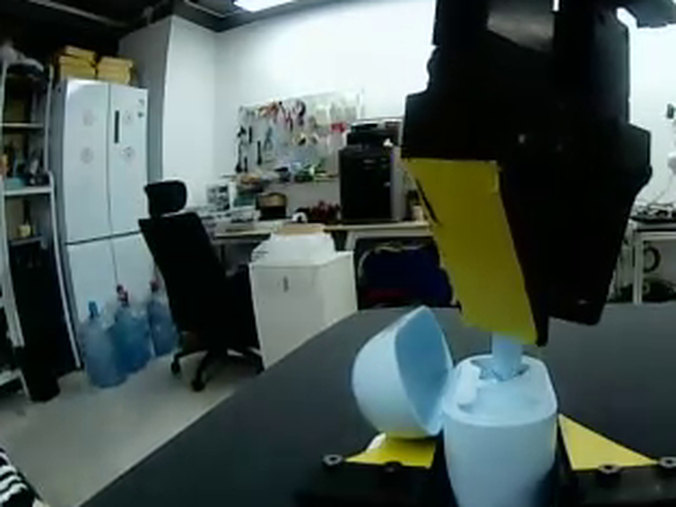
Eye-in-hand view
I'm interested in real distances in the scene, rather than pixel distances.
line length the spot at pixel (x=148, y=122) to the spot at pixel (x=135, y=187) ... 0.57 m.
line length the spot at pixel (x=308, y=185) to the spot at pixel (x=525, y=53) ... 3.46 m.
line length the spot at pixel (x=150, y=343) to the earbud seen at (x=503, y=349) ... 3.13 m.
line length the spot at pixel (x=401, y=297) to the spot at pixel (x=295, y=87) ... 1.87 m.
